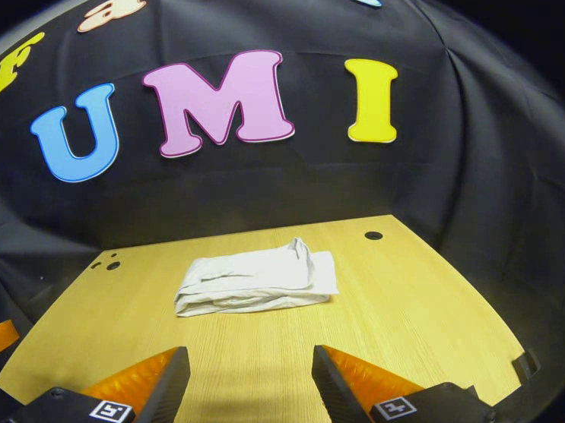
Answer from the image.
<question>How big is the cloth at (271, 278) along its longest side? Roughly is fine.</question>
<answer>34 centimetres</answer>
